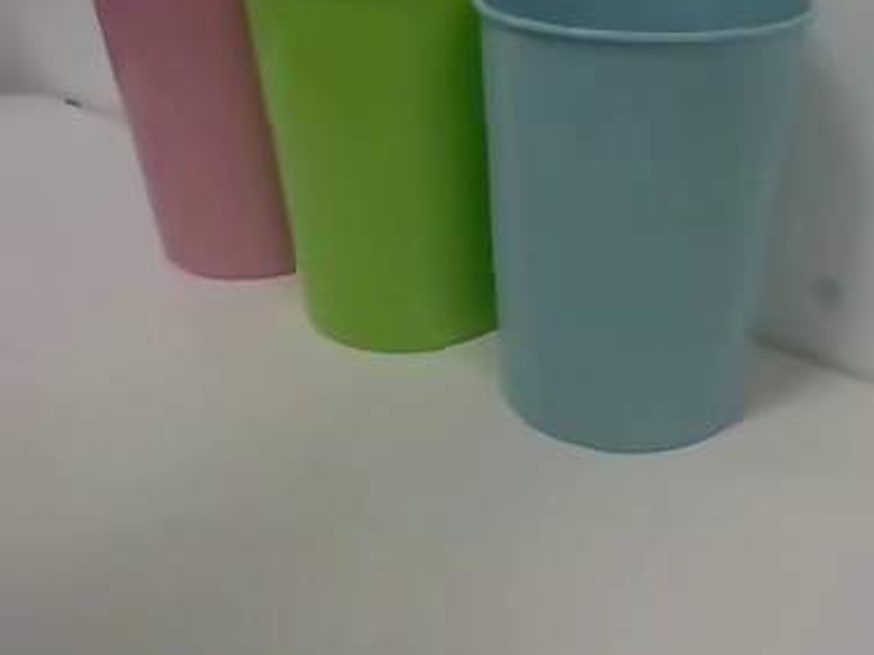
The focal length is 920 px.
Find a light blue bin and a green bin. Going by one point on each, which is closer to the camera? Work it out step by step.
Light blue bin: at (637, 155), depth ≈ 40.8 cm
Green bin: at (371, 92), depth ≈ 49.0 cm
Depths: 40.8 < 49.0
Closer: light blue bin
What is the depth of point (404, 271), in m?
0.557
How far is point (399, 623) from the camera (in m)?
0.406
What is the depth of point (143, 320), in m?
0.617
